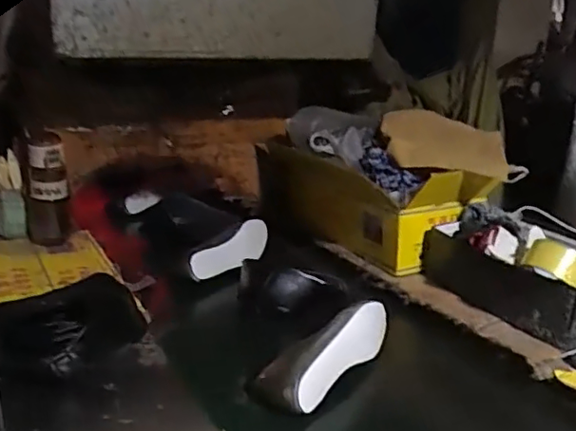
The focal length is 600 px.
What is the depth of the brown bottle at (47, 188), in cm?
115.4
